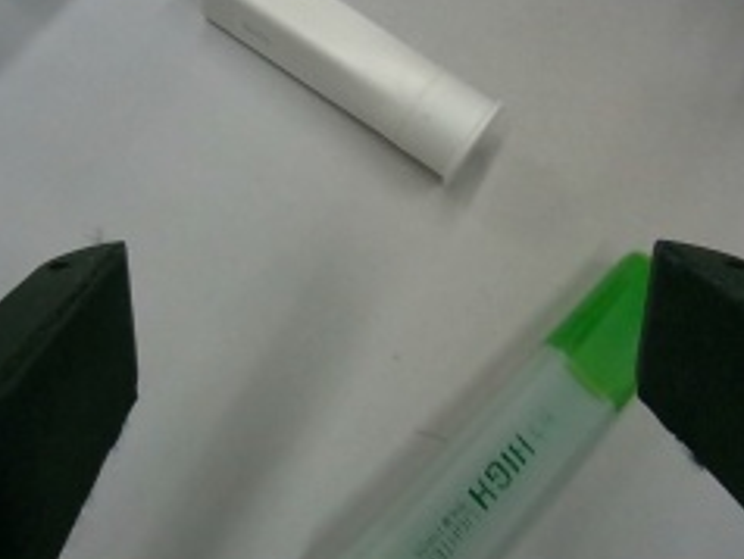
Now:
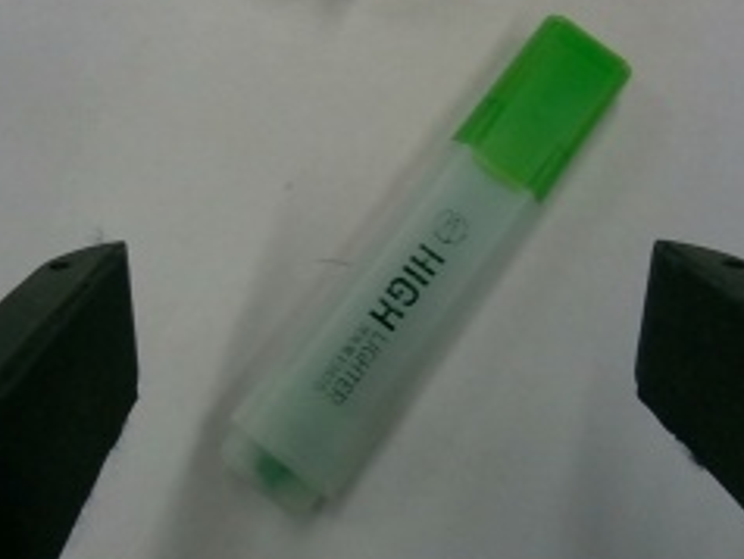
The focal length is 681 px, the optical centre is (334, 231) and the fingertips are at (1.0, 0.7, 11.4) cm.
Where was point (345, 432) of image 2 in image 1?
out of view
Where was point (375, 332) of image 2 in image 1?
[470, 509]
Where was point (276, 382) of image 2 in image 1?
[377, 543]
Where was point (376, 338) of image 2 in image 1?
[471, 515]
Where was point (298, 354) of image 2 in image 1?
[399, 518]
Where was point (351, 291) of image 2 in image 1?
[451, 468]
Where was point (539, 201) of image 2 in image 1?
[617, 411]
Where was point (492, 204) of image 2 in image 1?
[579, 408]
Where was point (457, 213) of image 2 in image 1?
[549, 412]
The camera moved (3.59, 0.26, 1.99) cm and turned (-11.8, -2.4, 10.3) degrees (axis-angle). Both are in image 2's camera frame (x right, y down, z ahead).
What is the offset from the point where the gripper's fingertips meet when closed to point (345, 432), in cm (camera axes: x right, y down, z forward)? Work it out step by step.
Match in image 1: out of view, so can't triangulate
Depth ≈ 13.2 cm
Right of the camera = (x − centre x) × depth ÷ focal length = (345 − 334) × 13.2 ÷ 681 = 0.2 cm
Down from the camera = (y − centre y) × depth ÷ focal length = (432 − 231) × 13.2 ÷ 681 = 3.9 cm
From the fingertips = (right, down, depth) − fingertips = (0.2, 3.9, 13.2) − (1.0, 0.7, 11.4) = (-0.8, 3.2, 1.8) cm
Between the fingers? no
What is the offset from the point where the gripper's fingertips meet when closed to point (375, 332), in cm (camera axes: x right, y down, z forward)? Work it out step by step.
Match in image 1: (470, 509)
Lens distortion: small
Without the rotation = (470, 509) rotated by (11.8, 2.4, -10.3) degrees = (525, 329)
Shift in x = 525 − 375 = 150 px
Pixels from centre = 525 − 334 = 191 px
Depth = (focal length × move right − pixels from centre × move ahead) ÷ shift = (681 × 3.59 − 191 × 1.99) ÷ 150 = (2444.79 − 380.09) ÷ 150 = 2064.7 ÷ 150 = 13.8 cm
Right of the camera = (x − centre x) × depth ÷ focal length = (375 − 334) × 13.8 ÷ 681 = 0.8 cm
Down from the camera = (y − centre y) × depth ÷ focal length = (332 − 231) × 13.8 ÷ 681 = 2.0 cm
From the fingertips = (right, down, depth) − fingertips = (0.8, 2.0, 13.8) − (1.0, 0.7, 11.4) = (-0.2, 1.3, 2.4) cm
Between the fingers? no
